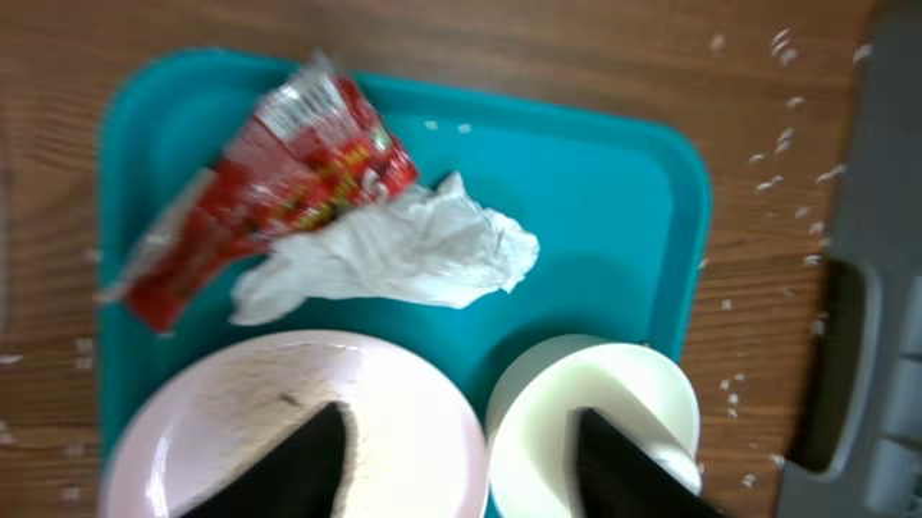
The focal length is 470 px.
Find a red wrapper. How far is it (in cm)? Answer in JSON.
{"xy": [314, 160], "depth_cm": 20.8}
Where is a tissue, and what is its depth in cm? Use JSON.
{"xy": [424, 249], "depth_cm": 21.2}
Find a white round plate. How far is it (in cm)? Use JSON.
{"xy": [219, 415], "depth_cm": 23.3}
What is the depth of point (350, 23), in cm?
22.1
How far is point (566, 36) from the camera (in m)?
0.246
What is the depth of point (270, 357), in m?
0.230
